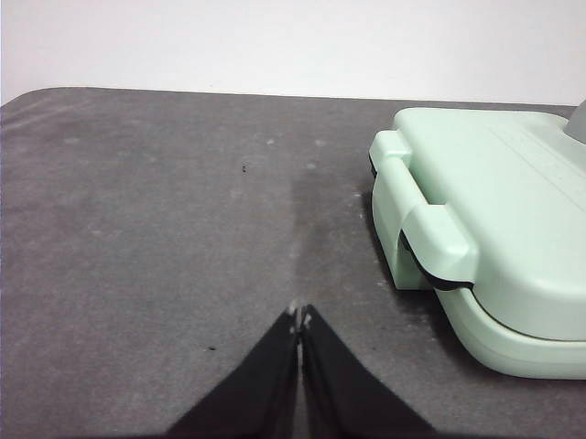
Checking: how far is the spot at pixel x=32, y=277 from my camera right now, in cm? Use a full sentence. From the lens, the spot at pixel x=32, y=277 is about 29.8 cm away.
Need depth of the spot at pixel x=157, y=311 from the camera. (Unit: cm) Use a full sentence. From the lens, the spot at pixel x=157, y=311 is about 27.9 cm away.
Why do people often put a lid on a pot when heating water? A lid keeps heat in, so the water boils sooner.
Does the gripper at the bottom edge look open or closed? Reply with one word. Closed
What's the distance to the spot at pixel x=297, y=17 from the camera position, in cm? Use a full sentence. Measured from the camera, the spot at pixel x=297, y=17 is 63.8 cm away.
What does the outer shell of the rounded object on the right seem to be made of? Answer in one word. Plastic
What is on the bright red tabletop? The tabletop is dark grey, not red.
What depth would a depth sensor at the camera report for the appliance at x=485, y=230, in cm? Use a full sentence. The camera is separated from the appliance at x=485, y=230 by 22.1 cm.
